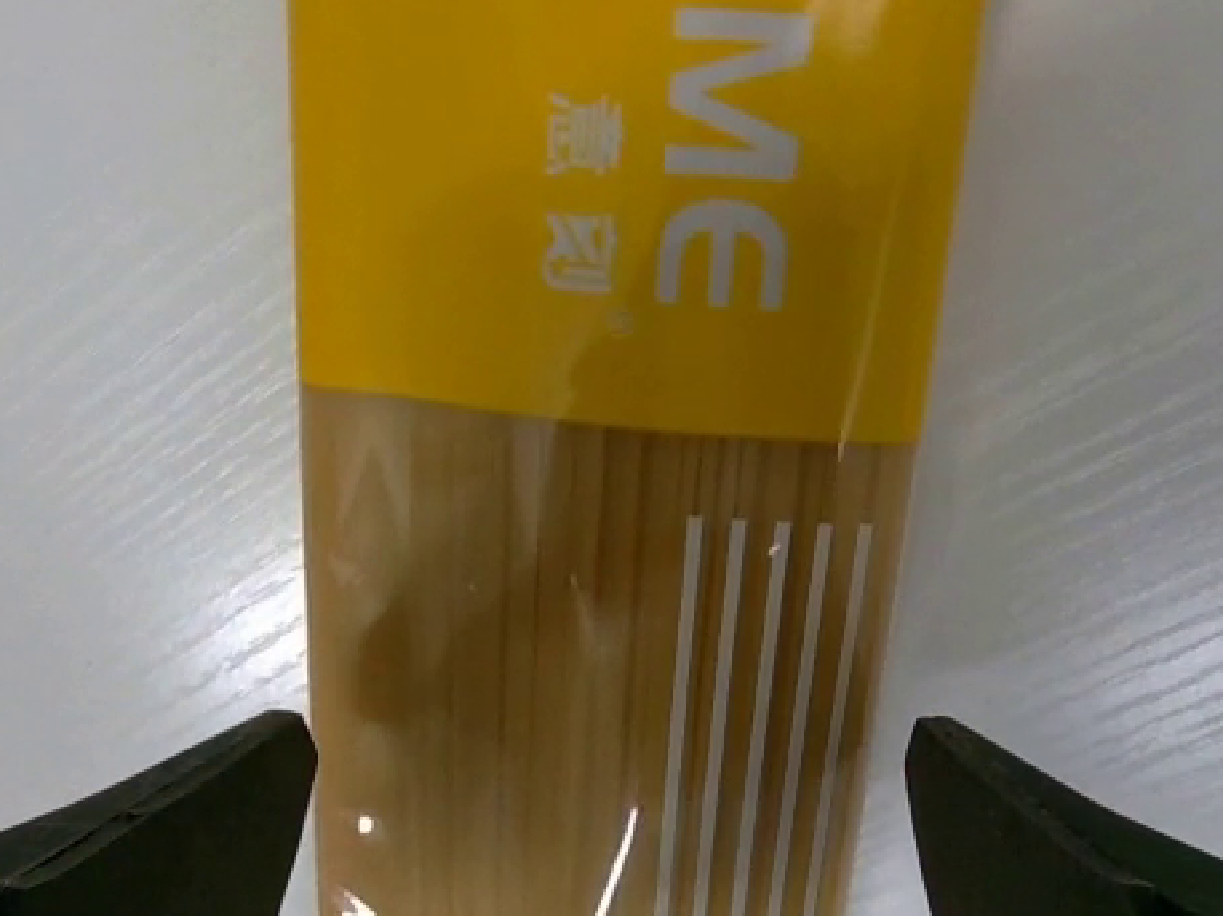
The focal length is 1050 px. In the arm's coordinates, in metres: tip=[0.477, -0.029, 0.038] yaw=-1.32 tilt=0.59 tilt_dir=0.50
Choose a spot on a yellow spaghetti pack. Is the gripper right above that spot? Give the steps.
Yellow spaghetti pack: pixel (626, 222)
Where the gripper would land: (606, 736)
Offset right in the picture ≈ 0.004 m
Offset up in the picture ≈ 0.069 m
Picture right, in the arm's axes = (cos(yaw), sin(yaw)) = (cos(-1.32), sin(-1.32)) = (0.248, -0.969)
Picture up, in the arm's axes = (-sin(yaw), cos(yaw)) = (0.969, 0.248)
Move = offset right × picture right + offset up × picture up = 0.004 × (0.248, -0.969) + 0.069 × (0.969, 0.248) = (0.068, 0.013) m
New position = tip + move = (0.477, -0.029) + (0.068, 0.013) = (0.545, -0.016) m
Distance to move = √(0.068² + 0.013²) = 0.069 m
Lined up (within 0.02 m)? 0.069 ≥ 0.02, so no
